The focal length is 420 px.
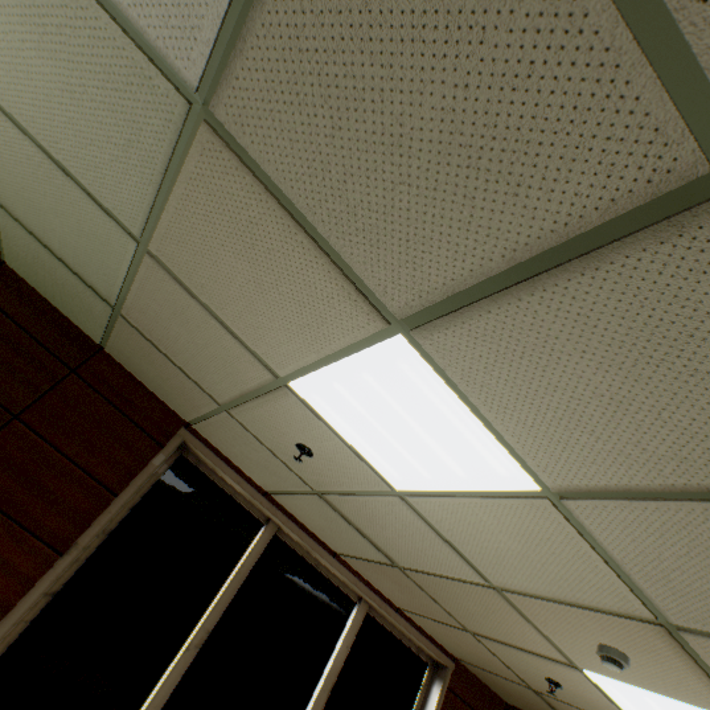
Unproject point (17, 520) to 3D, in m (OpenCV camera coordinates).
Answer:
(-2.44, 1.19, 3.12)

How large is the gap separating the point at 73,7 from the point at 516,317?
1.71 m

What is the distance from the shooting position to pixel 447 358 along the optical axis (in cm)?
157

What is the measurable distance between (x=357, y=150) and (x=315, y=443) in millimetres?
1976

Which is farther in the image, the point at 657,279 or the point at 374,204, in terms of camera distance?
the point at 374,204

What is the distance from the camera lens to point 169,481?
154 inches

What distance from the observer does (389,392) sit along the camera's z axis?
1.91 m

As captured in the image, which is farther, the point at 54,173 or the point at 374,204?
the point at 54,173

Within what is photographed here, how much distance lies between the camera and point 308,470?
3.15 metres

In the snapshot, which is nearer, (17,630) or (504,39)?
(504,39)

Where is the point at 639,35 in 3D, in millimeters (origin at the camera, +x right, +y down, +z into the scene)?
(513, -577, 737)

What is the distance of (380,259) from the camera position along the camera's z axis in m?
1.39

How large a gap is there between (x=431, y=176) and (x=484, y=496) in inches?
64.4

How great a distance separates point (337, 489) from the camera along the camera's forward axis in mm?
3130

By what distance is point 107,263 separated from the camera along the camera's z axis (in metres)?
2.45

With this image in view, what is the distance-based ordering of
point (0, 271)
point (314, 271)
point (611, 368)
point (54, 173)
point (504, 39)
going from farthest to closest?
1. point (0, 271)
2. point (54, 173)
3. point (314, 271)
4. point (611, 368)
5. point (504, 39)

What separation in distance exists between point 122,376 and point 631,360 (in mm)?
3790

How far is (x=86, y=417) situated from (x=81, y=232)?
5.89 feet

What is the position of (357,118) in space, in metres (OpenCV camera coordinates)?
(0.01, -0.63, 1.09)

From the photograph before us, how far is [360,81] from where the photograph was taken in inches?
40.1

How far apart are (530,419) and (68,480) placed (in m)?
3.46

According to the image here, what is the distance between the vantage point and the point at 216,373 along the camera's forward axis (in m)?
2.77

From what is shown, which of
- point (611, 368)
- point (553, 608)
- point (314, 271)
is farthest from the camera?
point (553, 608)
